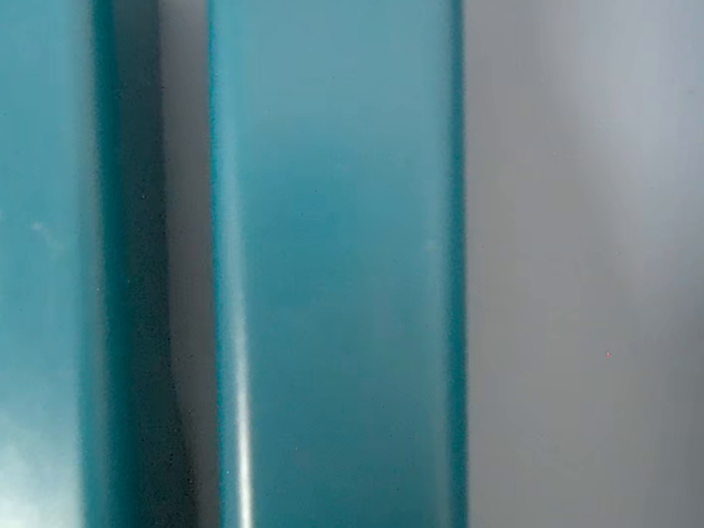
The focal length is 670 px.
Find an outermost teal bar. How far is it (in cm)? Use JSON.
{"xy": [335, 186], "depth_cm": 7.0}
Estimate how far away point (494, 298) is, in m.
0.10
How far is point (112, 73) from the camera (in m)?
0.08
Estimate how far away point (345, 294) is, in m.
0.07
